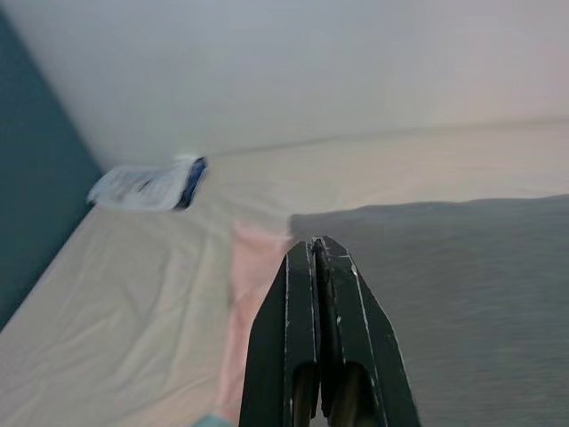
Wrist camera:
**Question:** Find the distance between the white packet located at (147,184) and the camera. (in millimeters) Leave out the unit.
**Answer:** 908

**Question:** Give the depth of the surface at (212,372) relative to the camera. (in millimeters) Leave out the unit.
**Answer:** 513

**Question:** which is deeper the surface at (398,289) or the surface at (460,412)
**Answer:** surface at (398,289)

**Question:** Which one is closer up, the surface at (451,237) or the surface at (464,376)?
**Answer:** surface at (464,376)

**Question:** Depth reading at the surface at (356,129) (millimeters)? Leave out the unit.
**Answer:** 858

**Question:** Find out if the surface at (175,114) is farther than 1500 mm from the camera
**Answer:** no

